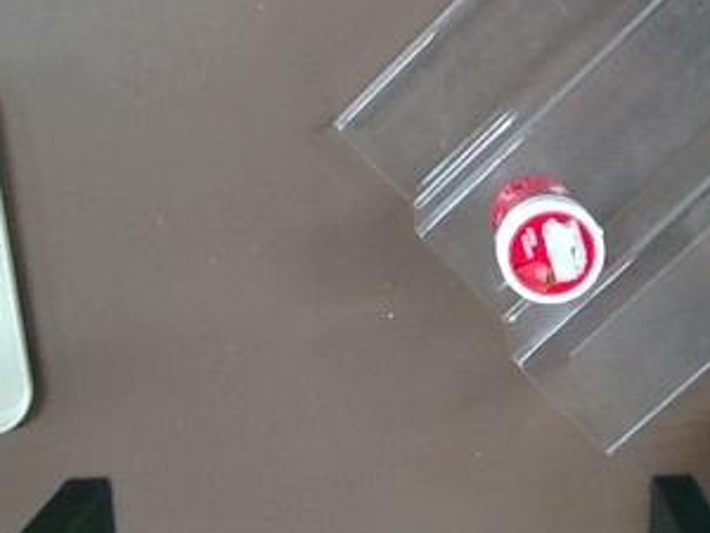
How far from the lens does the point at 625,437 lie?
591 millimetres

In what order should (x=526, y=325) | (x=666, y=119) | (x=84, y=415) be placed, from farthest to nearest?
(x=84, y=415)
(x=526, y=325)
(x=666, y=119)

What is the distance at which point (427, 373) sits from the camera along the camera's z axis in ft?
2.16

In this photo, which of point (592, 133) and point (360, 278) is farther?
point (360, 278)

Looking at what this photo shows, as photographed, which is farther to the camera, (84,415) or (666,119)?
(84,415)

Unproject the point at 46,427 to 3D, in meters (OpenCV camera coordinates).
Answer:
(-0.215, 0.111, 0.705)

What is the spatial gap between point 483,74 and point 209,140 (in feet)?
0.61

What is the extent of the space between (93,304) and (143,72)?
0.17 m

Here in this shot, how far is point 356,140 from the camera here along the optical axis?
0.62 m

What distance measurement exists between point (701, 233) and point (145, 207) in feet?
1.21

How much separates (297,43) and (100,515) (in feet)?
1.63

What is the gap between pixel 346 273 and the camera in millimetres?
645

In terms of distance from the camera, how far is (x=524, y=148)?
602 mm

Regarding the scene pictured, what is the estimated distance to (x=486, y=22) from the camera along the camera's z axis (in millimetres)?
586

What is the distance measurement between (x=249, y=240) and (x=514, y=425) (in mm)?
223

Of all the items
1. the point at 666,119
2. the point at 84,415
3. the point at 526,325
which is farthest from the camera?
the point at 84,415

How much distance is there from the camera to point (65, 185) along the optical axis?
652 mm

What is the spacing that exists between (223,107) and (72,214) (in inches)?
5.05

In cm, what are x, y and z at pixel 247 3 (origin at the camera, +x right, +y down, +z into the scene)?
(-7.0, -17.0, 60.3)

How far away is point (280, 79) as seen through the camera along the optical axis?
0.61 metres

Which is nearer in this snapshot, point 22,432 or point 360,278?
point 360,278

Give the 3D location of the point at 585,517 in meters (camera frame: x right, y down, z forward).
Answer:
(0.163, 0.176, 0.673)

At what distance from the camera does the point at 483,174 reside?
60.0cm
